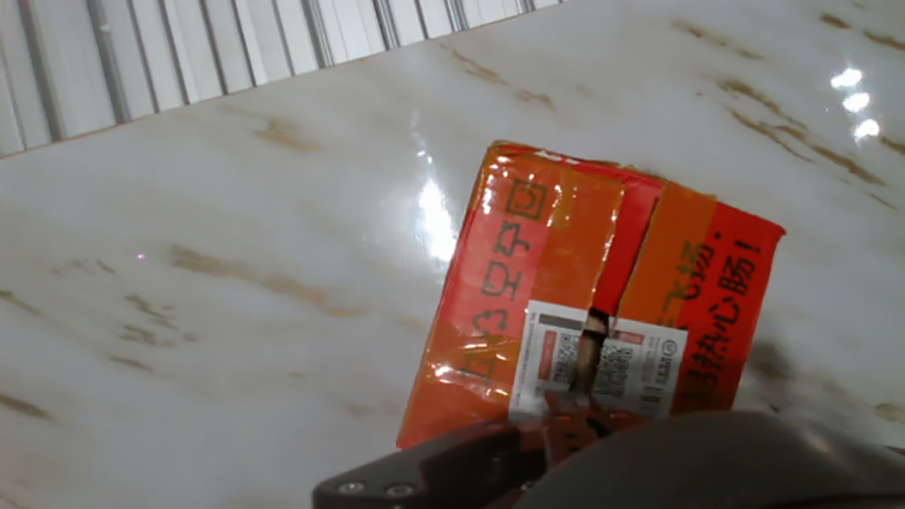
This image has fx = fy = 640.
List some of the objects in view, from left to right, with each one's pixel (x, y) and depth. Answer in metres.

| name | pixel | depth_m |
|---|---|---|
| red cardboard box | [536, 235] | 0.270 |
| red cardboard box | [641, 195] | 0.267 |
| red cardboard box | [702, 272] | 0.253 |

